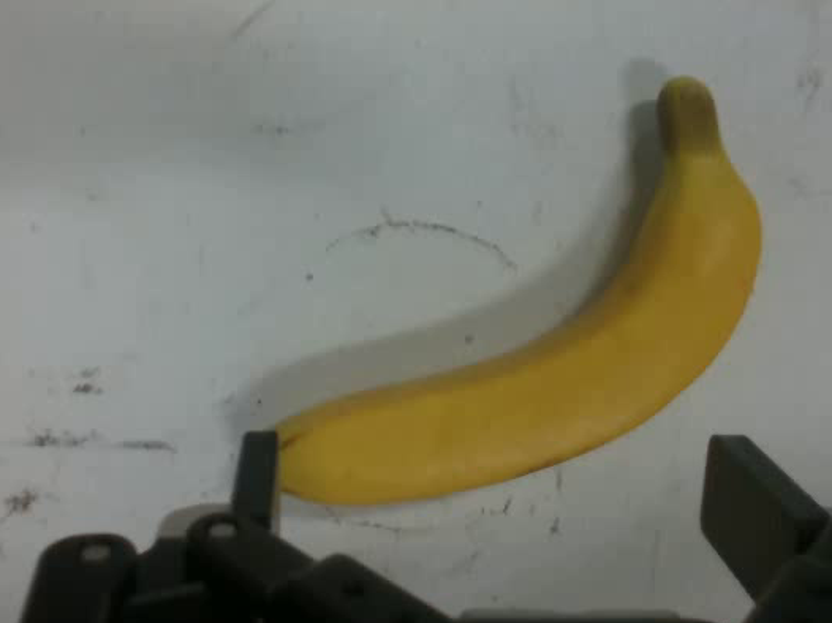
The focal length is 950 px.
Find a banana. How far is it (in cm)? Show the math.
Location: (565, 377)
Edges: (371, 504), (741, 179)
Apparent size = √((741 - 371)² + (504 - 179)²) = 492 px
Physical size ≈ 16.0 cm
Depth = focal length × physical size / apparent size = 950 × 16.0 / 492 = 30.9 cm
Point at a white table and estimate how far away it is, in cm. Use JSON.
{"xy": [136, 147], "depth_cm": 32.5}
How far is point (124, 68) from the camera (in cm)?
32.2
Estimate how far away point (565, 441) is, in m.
0.306
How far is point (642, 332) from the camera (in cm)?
31.0
